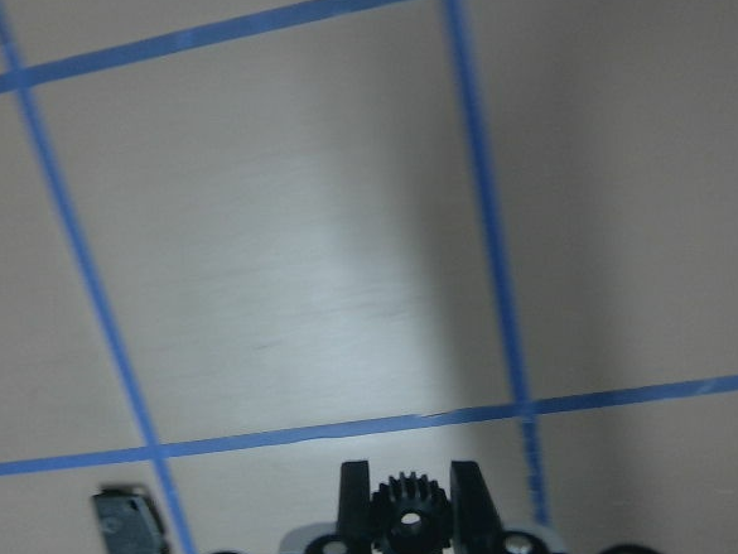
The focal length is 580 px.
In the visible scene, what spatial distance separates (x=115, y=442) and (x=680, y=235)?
0.368 m

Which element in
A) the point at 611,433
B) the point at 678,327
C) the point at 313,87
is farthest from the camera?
the point at 611,433

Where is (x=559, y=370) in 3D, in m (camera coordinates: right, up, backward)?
(0.112, -0.055, -0.345)

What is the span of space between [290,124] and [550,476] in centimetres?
26.4

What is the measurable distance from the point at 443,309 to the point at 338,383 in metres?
0.080

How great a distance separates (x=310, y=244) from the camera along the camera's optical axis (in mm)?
336

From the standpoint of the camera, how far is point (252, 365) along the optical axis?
14.20 inches

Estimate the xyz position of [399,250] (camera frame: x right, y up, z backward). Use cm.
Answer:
(1.7, 1.5, -33.3)

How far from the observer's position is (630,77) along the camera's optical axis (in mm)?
299

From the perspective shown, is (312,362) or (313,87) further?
(312,362)

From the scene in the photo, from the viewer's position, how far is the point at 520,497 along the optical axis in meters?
0.372

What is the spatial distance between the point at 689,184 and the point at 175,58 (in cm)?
28.0

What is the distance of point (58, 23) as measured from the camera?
0.313m

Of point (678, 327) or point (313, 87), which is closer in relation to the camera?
point (313, 87)

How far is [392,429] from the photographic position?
0.365 m

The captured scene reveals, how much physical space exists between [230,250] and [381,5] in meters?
0.156

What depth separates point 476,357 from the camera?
348 millimetres

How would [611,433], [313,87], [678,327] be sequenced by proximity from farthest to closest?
[611,433] > [678,327] > [313,87]

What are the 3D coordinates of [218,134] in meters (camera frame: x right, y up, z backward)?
(-0.083, 0.078, -0.323)

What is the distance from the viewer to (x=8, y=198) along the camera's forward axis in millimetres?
343

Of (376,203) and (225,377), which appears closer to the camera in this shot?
(376,203)

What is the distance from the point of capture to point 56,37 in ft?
1.034

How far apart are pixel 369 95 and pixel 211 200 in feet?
0.349
